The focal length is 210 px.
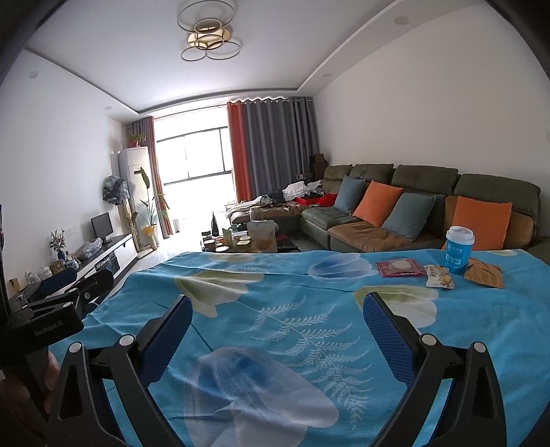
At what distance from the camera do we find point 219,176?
13.275ft

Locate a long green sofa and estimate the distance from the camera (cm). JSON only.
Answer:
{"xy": [427, 190], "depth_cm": 136.8}

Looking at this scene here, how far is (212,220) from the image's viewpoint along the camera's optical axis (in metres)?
1.796

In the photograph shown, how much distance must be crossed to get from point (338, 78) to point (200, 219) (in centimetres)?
370.4

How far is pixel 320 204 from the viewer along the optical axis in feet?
8.582

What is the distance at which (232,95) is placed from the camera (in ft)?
10.151

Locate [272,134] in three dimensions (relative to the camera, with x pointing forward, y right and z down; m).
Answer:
(3.642, -0.069, -1.931)

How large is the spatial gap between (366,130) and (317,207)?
124.3 cm

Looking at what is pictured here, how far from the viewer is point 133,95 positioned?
6.894ft

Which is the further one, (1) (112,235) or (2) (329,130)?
(2) (329,130)

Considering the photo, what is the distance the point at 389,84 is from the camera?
1643 mm

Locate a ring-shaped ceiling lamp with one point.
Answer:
[208,38]

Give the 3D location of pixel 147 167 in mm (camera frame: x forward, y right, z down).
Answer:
(3083, -2279, -1239)

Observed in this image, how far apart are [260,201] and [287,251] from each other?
167.0cm

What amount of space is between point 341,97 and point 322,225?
7.425 ft

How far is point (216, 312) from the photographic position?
0.281 metres

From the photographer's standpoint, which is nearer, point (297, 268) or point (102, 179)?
point (297, 268)

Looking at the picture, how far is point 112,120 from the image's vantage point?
2.390 meters

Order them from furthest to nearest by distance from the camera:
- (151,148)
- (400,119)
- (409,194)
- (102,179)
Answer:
(151,148) > (102,179) > (400,119) > (409,194)
